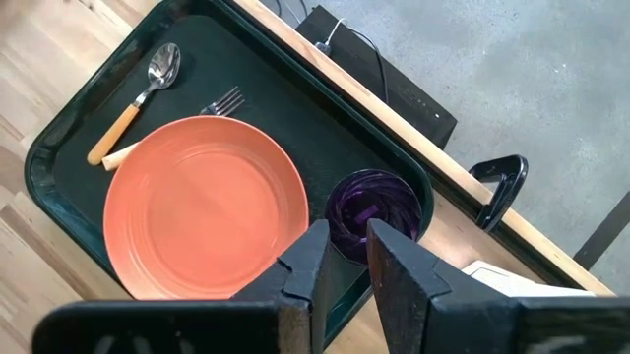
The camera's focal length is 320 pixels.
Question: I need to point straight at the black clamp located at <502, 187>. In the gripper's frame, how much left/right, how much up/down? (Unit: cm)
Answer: To line the gripper up with the black clamp located at <502, 187> in its own frame, it should move 20.4 centimetres right and 8.7 centimetres down.

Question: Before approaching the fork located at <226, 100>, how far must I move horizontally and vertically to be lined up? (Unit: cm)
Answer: In the wrist camera view, aligning the jaws with the fork located at <226, 100> takes a move of 13.7 centimetres left and 0.2 centimetres up.

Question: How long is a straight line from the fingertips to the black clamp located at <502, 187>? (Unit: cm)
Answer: The Euclidean distance from the gripper fingertips to the black clamp located at <502, 187> is 33.5 centimetres.

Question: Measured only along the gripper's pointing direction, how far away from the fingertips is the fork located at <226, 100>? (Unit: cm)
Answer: For the fingertips to be even with the fork located at <226, 100>, the arm must advance 33.7 centimetres.

